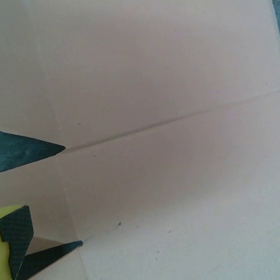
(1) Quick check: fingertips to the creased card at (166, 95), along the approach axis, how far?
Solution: The along-axis distance from the fingertips to the creased card at (166, 95) works out to 7.4 cm.
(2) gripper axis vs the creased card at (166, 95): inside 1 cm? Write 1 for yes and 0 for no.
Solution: 0
